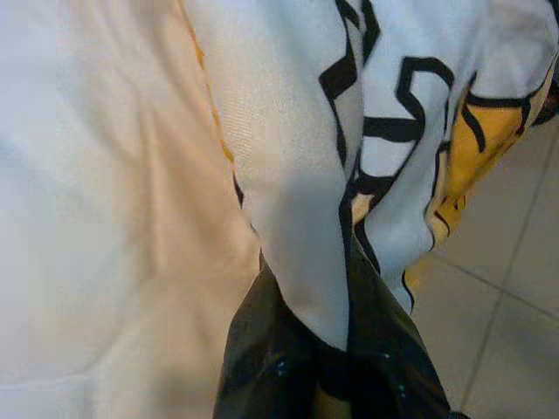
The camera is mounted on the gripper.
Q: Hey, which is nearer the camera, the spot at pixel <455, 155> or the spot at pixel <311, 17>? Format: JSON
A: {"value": "spot at pixel <311, 17>"}
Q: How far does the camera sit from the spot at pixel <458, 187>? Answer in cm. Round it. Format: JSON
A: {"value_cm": 17}
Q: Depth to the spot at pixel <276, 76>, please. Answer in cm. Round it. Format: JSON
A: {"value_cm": 6}
